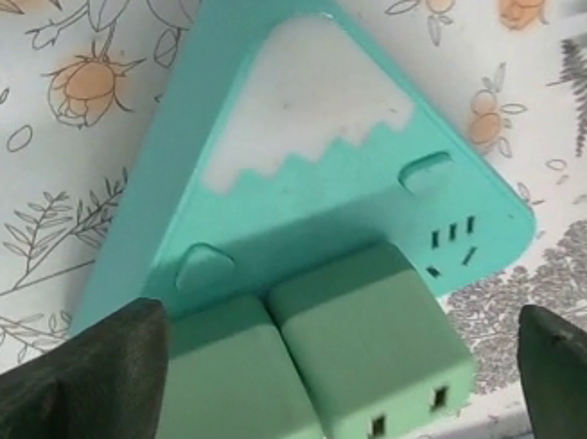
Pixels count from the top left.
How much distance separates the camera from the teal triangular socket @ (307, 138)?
It's about 169mm away.
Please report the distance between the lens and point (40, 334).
Estimated at 219mm.
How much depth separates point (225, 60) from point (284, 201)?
Approximately 23mm.
